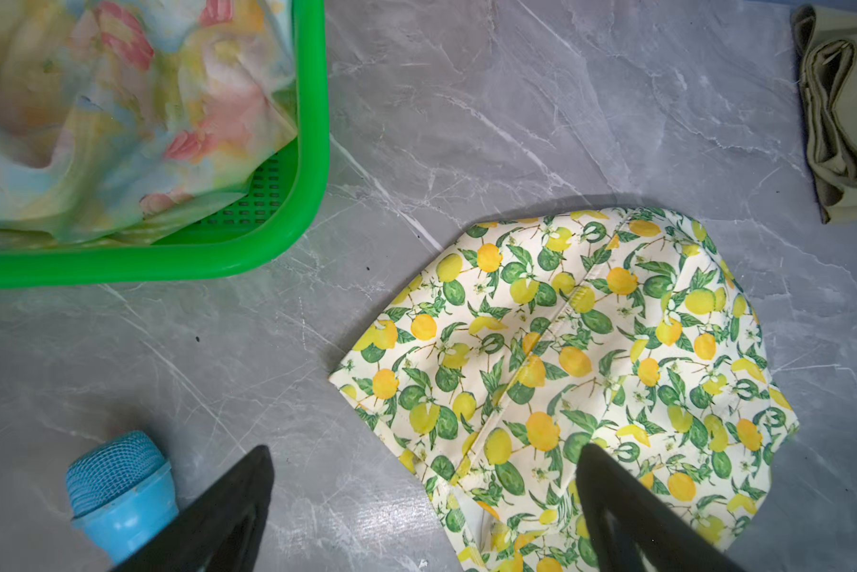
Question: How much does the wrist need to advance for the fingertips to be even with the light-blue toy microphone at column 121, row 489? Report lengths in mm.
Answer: Approximately 58 millimeters

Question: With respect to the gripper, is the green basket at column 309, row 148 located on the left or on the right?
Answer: Left

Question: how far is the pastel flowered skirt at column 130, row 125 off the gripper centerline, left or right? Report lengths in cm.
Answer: Left: 19.0 centimeters

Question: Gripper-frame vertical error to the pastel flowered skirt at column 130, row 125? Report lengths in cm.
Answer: Up: 7.9 centimeters

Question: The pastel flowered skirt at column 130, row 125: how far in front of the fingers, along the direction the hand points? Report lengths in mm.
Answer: Approximately 161 millimeters

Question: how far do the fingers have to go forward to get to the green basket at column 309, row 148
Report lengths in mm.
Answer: Approximately 129 millimeters

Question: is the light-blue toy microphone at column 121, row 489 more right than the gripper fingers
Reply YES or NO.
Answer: NO

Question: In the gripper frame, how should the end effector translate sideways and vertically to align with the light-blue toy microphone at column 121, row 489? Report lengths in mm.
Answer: Left: 187 millimeters, then down: 106 millimeters

